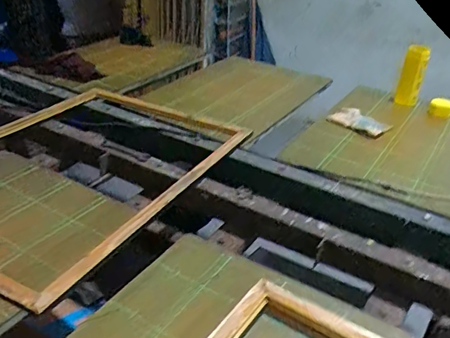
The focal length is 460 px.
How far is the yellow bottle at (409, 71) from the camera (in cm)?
129.5
